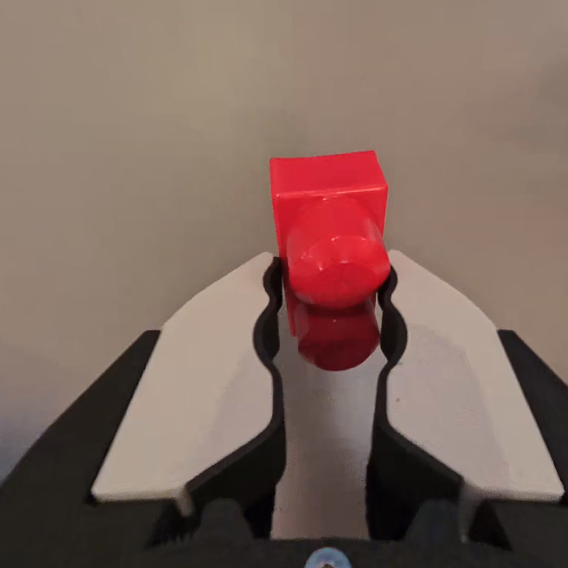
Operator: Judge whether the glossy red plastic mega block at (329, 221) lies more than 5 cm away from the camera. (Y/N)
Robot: Y
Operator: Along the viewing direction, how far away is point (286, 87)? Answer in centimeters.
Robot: 18.8
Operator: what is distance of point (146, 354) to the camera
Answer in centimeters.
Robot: 9.1
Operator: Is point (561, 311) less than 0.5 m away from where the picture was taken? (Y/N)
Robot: Y
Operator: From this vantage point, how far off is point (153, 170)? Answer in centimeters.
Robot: 19.4
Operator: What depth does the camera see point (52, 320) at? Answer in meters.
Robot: 0.204
